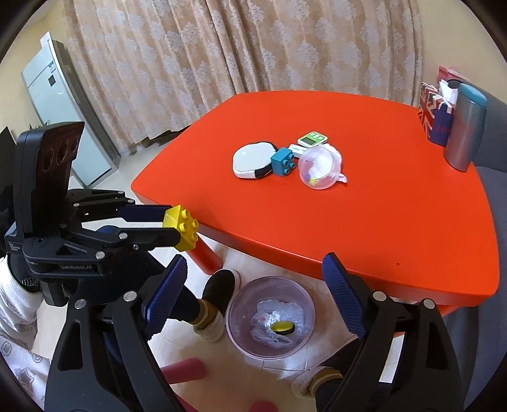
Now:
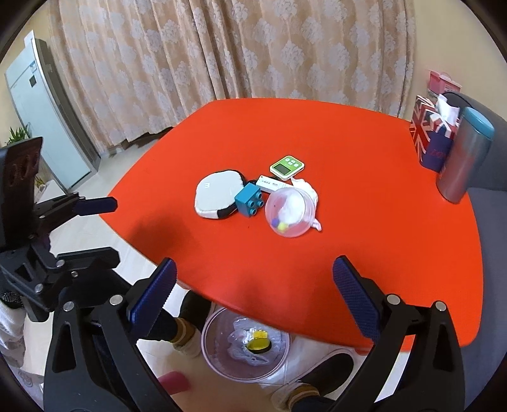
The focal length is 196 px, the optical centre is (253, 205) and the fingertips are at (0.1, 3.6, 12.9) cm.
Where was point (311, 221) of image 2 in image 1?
[337, 176]
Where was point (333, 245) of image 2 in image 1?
[357, 196]
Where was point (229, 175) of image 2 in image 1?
[263, 145]
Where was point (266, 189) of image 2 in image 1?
[296, 154]
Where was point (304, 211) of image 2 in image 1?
[331, 167]
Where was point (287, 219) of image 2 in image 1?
[317, 173]
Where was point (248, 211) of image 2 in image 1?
[282, 170]
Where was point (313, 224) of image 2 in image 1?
[339, 178]
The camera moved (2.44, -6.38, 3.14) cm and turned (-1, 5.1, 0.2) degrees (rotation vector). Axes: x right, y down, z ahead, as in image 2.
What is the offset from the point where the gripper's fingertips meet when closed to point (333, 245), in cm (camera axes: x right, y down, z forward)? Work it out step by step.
Same point in image 1: (357, 196)
Lens distortion: too large to triangulate
Depth ≈ 21.4 cm
Right of the camera ≈ 9.5 cm
Down from the camera ≈ 4.8 cm
From the fingertips = (right, down, depth) − fingertips = (9.5, 4.8, 21.4) − (0.1, 3.6, 12.9) = (9.4, 1.2, 8.5) cm
Is that point where the fingertips would close? no
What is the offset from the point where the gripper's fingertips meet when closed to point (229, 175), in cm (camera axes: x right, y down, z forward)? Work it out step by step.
Same point in image 1: (263, 145)
Lens distortion: small
With the camera's turn undone = (263, 145) rotated by (1, -5.1, -0.2) degrees = (245, 141)
Disparity in y = 141 − 175 = -34 px
Pixels from centre = 141 − 205 = -64 px
Depth = (focal length × move down − pixels from centre × move ahead) ÷ disparity = (196 × (-6.38) − (-64) × 3.14) ÷ (-34) = (-1250.48 − (-200.96)) ÷ (-34) = -1049.52 ÷ (-34) = 30.9 cm
Right of the camera = (x − centre x) × depth ÷ focal length = (229 − 253) × 30.9 ÷ 196 = -3.8 cm
Down from the camera = (y − centre y) × depth ÷ focal length = (175 − 205) × 30.9 ÷ 196 = -4.7 cm
From the fingertips = (right, down, depth) − fingertips = (-3.8, -4.7, 30.9) − (0.1, 3.6, 12.9) = (-3.9, -8.3, 18.0) cm
Is that point where the fingertips would close? no
